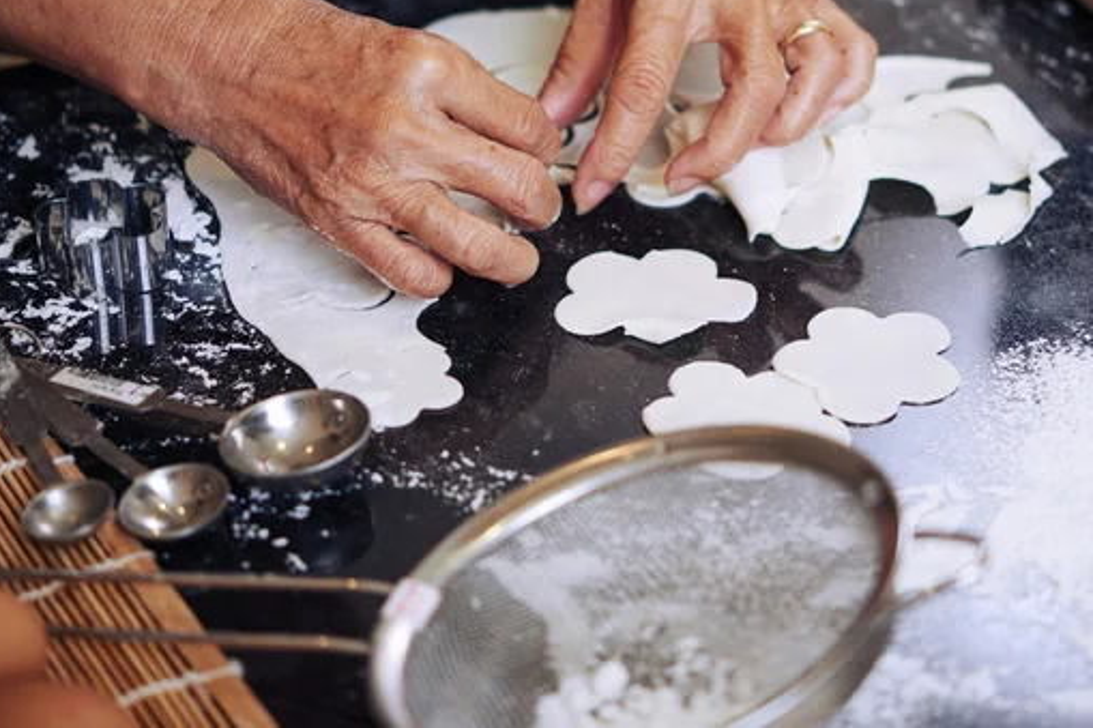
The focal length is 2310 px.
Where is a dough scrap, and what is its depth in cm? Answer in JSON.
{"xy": [323, 303], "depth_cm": 71.0}
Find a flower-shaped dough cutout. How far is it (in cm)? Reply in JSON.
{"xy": [739, 402], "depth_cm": 65.7}
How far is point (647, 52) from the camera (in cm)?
74.3
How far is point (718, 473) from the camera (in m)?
0.582
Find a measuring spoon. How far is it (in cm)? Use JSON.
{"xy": [243, 432], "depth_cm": 63.6}
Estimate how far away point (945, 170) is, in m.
0.762
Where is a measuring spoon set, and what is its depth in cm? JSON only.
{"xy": [149, 492], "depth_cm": 62.0}
